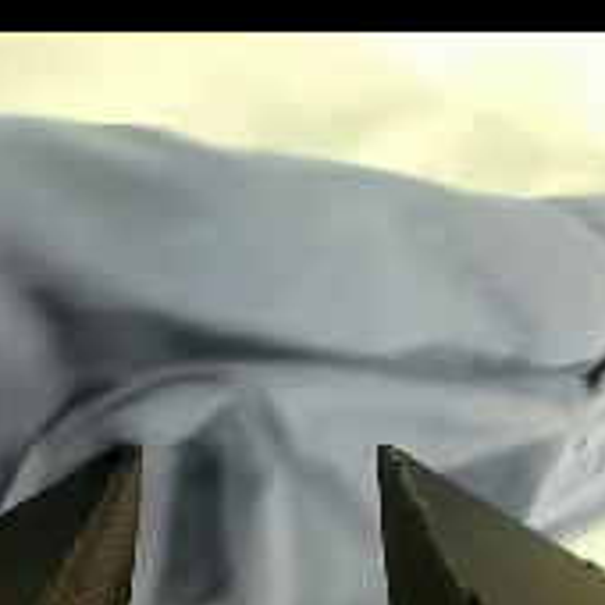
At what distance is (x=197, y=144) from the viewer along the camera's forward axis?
20.1 cm

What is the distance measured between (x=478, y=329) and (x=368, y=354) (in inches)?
2.00

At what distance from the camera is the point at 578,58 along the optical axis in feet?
0.891

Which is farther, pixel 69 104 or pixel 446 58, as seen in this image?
pixel 446 58

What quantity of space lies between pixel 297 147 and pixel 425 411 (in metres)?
0.129

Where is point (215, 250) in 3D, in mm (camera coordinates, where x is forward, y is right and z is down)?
(218, -22, -13)

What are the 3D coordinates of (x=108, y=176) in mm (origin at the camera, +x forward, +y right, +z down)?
(189, -43, -28)

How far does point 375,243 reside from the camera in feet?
0.831

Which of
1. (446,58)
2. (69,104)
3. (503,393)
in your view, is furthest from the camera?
(503,393)

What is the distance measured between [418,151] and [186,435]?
0.346ft

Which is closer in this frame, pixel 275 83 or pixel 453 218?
pixel 275 83

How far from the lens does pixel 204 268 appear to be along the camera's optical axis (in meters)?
0.218

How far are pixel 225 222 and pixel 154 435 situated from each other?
0.211 feet

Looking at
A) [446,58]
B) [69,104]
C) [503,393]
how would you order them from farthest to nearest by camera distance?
[503,393] > [446,58] > [69,104]

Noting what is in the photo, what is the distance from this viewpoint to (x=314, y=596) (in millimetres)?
325

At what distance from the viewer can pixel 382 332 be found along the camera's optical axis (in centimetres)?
27.4

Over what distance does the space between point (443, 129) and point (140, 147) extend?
3.82 inches

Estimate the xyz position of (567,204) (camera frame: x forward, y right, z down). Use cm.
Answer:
(30.6, 9.3, -3.4)

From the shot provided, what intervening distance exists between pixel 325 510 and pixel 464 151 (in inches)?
5.21

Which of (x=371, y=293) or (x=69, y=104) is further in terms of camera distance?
(x=371, y=293)

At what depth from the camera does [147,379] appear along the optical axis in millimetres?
226

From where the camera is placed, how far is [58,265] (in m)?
0.192

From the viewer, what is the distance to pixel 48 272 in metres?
0.191
